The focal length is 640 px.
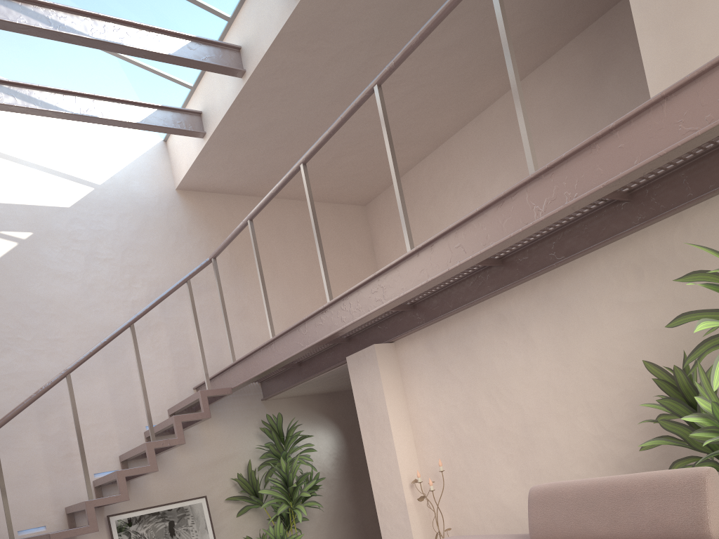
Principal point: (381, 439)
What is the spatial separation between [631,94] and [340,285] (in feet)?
11.7

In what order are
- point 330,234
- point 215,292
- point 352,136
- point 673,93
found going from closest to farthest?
point 673,93, point 352,136, point 215,292, point 330,234

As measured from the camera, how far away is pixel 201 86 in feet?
18.3

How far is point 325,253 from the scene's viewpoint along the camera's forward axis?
7344 millimetres

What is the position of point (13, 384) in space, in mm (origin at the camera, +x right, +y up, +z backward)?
(-3090, 459, -5354)

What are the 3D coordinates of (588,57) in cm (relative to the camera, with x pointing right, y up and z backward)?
(168, 309, -514)

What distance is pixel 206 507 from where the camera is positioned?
6.02 metres

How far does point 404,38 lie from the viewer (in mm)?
4792

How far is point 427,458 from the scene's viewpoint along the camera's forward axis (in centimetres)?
465

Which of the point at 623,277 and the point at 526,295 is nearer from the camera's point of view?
the point at 623,277

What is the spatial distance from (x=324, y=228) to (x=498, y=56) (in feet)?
9.10

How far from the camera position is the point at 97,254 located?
19.3 feet

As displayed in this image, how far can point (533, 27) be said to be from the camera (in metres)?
4.96

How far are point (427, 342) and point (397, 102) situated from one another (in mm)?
2591

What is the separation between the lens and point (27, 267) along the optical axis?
218 inches

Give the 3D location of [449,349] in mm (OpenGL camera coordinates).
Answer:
(463, 605, -4292)

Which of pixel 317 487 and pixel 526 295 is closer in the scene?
pixel 526 295

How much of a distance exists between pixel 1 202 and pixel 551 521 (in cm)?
547

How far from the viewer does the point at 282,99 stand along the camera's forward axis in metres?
5.25

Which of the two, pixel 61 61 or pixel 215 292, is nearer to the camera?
pixel 61 61

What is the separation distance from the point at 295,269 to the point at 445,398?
11.3ft

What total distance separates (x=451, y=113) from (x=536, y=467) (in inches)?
154

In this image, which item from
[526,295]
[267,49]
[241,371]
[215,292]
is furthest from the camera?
[215,292]
